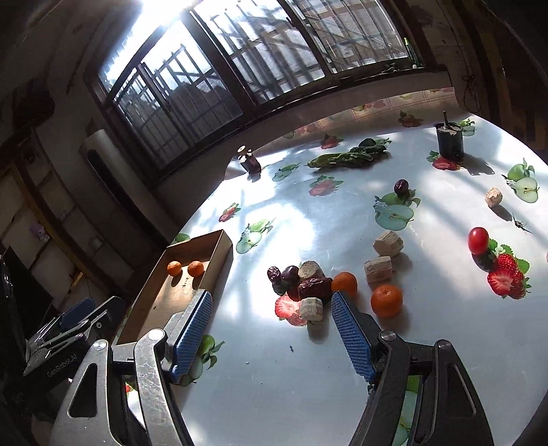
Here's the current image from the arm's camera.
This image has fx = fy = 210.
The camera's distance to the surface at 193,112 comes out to 148.2 centimeters.
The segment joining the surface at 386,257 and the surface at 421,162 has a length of 25.7 centimeters.
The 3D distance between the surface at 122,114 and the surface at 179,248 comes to 213.0 centimeters.
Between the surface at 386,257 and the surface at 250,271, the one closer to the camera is the surface at 386,257.
